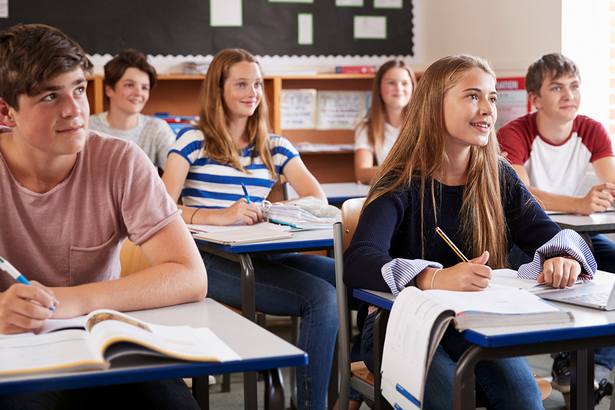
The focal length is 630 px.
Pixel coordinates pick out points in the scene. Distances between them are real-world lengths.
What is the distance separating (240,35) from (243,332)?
152 inches

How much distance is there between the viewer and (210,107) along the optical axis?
2.77m

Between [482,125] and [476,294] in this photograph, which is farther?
[482,125]

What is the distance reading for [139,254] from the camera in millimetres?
1539

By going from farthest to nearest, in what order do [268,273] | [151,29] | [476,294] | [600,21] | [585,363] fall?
[151,29]
[600,21]
[268,273]
[585,363]
[476,294]

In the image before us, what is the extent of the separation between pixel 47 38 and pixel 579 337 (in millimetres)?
1129

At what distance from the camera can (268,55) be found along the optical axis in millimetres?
4682

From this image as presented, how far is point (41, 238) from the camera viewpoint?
1.35 m

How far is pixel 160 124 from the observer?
149 inches

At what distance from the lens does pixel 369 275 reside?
142cm

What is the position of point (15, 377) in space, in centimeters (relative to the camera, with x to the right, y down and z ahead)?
(-38, 22, 82)

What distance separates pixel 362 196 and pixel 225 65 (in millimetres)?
927

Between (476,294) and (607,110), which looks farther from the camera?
(607,110)

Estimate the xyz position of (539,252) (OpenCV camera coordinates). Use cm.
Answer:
(56, 11, 151)

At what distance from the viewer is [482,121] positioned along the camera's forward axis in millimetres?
1670

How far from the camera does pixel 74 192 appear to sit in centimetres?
136

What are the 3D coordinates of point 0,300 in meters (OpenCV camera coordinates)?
(-0.51, 0.16, 1.05)

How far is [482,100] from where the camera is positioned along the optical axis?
1.69 meters

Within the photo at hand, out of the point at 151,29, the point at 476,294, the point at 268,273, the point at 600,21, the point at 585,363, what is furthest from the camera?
the point at 151,29

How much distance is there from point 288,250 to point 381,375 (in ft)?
2.57

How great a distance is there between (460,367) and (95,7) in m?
3.97

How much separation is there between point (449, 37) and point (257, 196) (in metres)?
2.63

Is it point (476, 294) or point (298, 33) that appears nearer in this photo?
point (476, 294)
